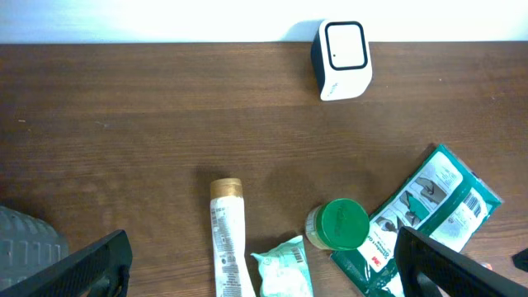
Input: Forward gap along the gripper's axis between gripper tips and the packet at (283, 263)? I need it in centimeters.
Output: Around 18.9cm to go.
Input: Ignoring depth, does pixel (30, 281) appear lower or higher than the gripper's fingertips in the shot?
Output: In the shot, pixel (30, 281) appears lower than the gripper's fingertips.
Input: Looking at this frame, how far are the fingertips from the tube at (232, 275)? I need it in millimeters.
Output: The fingertips are 292mm from the tube at (232, 275).
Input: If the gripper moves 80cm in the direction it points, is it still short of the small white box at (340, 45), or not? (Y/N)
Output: N
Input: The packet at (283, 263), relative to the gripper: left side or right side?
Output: Right, no doubt.
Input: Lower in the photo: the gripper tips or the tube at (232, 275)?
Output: In the photo, the tube at (232, 275) appears lower than the gripper tips.
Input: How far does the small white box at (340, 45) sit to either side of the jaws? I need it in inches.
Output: Just about 5.1in right.
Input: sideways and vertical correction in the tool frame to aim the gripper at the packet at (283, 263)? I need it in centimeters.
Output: It's 2.5cm right and 23.0cm down.
